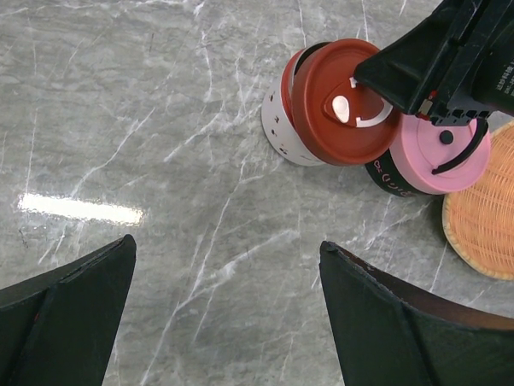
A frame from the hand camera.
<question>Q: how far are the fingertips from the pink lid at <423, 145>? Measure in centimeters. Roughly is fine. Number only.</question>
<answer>31</answer>
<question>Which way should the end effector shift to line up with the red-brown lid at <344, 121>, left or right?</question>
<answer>right</answer>
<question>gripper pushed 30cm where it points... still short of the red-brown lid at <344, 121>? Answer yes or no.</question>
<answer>no</answer>
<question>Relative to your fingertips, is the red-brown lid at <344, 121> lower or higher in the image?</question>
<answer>higher</answer>
